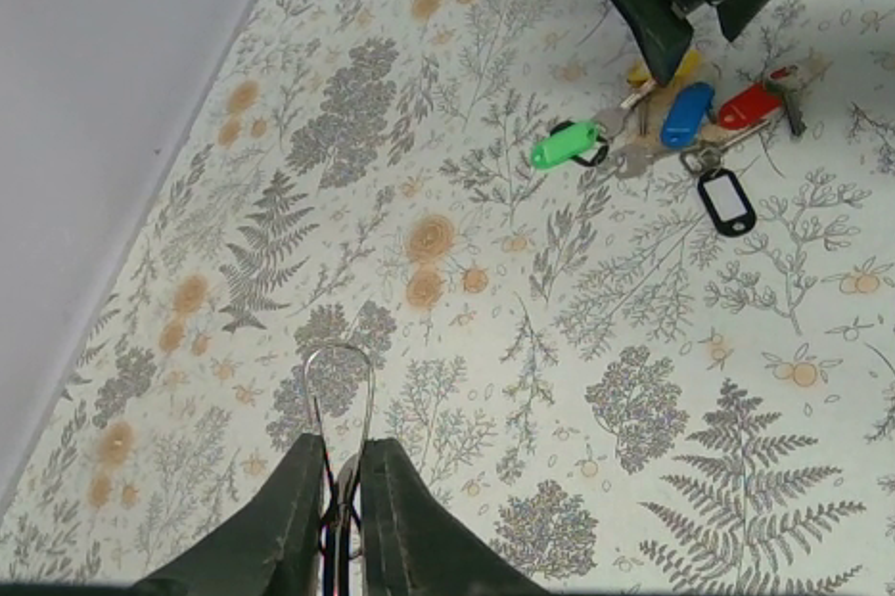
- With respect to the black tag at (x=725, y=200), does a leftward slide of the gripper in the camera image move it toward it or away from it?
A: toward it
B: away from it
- B: away from it
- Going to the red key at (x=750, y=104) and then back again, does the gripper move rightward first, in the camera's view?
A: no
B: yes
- B: yes
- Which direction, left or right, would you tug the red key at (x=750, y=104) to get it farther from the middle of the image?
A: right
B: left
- A: right
